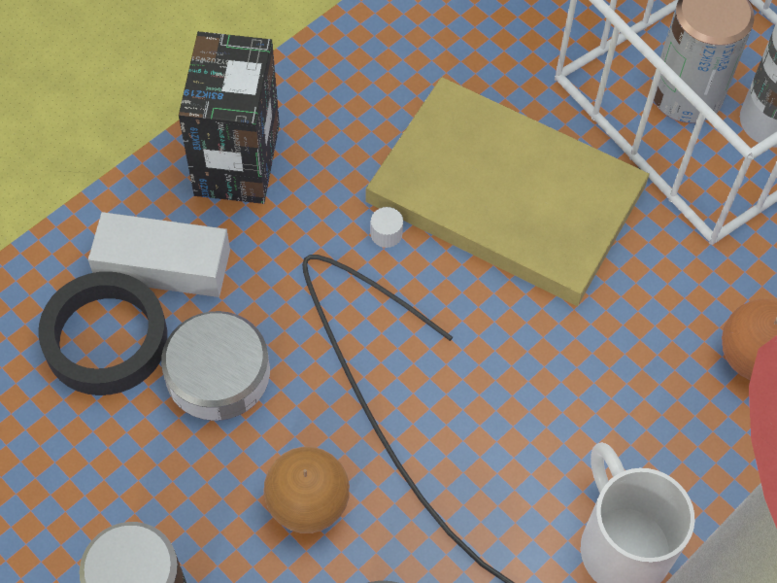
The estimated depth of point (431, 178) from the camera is 122 centimetres.
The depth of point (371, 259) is 121 centimetres.
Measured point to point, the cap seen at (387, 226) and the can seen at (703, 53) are 30 centimetres apart.
